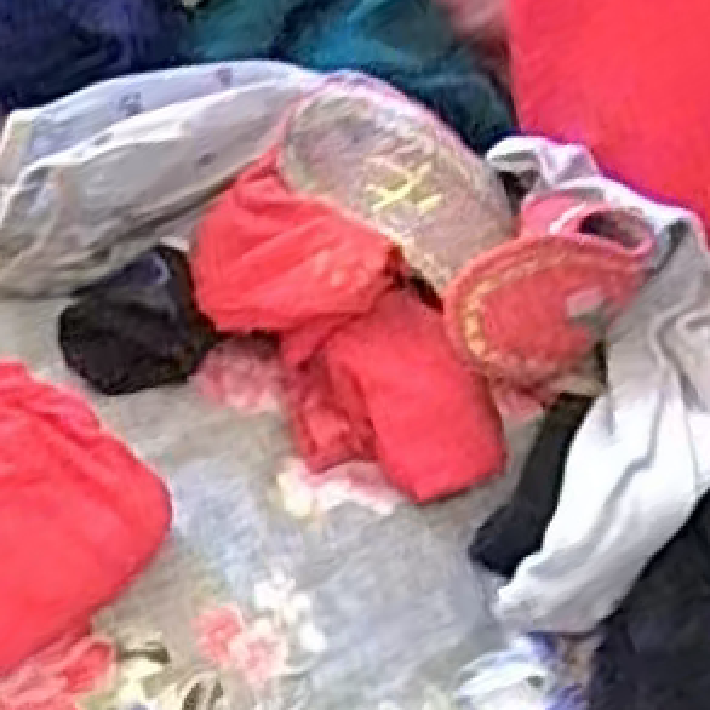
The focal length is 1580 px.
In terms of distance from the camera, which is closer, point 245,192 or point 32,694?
point 32,694

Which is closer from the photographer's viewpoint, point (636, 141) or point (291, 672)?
point (291, 672)

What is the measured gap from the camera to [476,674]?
520mm

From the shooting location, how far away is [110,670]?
0.504 m

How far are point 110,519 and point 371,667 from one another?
0.320 ft

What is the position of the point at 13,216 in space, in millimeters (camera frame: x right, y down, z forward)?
(-123, -50, 560)

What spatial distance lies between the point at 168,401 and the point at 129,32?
15.9 centimetres

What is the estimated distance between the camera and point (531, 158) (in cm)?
58.1

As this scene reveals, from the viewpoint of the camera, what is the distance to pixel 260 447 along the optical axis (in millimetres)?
557

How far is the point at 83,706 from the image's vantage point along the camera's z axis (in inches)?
19.59

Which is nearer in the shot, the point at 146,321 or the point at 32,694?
the point at 32,694

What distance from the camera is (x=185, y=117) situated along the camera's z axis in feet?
1.845

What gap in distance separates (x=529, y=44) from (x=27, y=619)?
272mm

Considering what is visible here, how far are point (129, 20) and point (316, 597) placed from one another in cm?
24.9

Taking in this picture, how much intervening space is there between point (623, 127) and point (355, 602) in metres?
0.198

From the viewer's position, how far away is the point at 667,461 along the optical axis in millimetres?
519

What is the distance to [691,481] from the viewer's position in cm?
51.8

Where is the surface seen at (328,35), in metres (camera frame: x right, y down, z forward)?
(-0.011, -0.128, 0.633)

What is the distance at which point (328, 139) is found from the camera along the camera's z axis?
0.581 meters

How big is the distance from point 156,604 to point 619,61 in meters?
0.249

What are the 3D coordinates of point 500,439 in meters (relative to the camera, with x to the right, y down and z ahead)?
(0.049, 0.029, 0.550)
